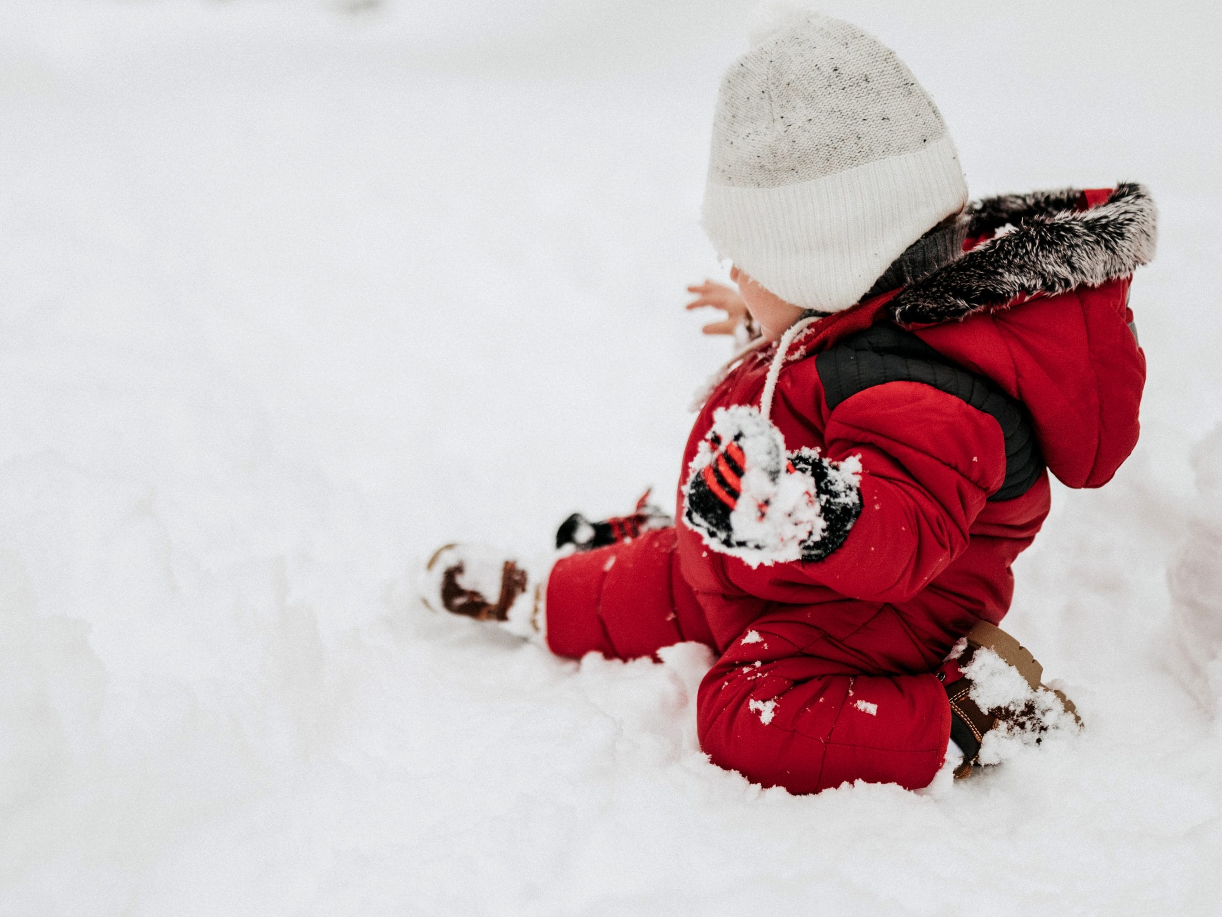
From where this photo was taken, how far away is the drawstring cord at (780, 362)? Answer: Looks like 75.7 cm.
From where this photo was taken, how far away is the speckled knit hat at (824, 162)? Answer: Looks like 72.2 cm.
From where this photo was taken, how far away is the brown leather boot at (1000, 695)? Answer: Looks like 76.6 cm.
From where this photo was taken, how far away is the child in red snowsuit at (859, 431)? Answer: Looks like 69.5 cm.
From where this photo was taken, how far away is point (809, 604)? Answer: Looks like 80.5 cm.
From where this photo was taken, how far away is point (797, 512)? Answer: Looks like 63.2 cm.
